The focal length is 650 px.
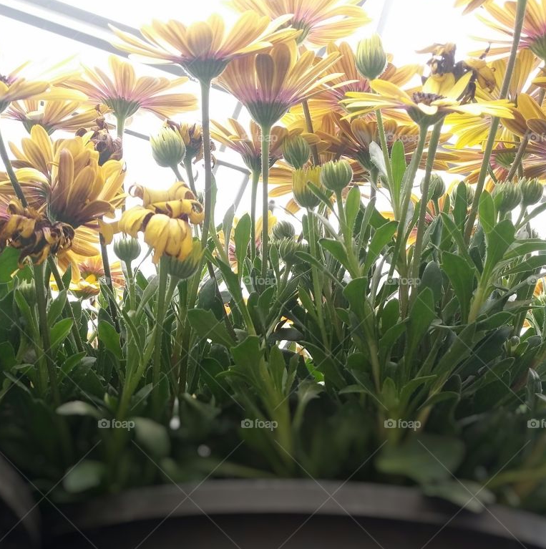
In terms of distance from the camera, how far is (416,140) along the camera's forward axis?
1.29 feet

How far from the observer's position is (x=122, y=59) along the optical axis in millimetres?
408

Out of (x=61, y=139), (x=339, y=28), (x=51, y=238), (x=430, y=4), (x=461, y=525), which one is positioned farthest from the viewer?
(x=430, y=4)

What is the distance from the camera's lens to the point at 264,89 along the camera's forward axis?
349 millimetres

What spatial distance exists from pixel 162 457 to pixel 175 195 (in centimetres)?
11

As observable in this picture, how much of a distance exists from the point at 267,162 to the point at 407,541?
207 mm

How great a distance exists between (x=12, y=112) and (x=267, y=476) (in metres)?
0.28

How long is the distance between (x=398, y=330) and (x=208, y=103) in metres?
0.15

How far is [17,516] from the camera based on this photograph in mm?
233

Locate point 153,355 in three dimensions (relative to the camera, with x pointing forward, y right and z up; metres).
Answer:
(0.30, -0.06, -0.04)

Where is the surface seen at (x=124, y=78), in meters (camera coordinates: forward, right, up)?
(0.40, -0.09, 0.12)

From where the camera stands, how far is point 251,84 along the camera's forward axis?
348mm

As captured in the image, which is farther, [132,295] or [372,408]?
[132,295]

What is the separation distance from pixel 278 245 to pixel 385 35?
2369 millimetres

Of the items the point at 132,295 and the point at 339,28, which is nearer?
the point at 132,295

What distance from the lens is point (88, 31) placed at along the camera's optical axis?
252 centimetres

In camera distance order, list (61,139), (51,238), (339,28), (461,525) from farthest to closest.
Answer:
1. (339,28)
2. (61,139)
3. (51,238)
4. (461,525)

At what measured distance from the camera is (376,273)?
1.09 feet

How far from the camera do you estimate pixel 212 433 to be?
255 millimetres

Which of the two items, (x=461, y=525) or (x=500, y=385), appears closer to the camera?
(x=461, y=525)

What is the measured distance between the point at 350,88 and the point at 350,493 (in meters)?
0.27

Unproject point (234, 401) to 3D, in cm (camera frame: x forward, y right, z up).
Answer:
(28, -2, -6)

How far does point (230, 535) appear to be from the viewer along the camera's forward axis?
0.74 ft
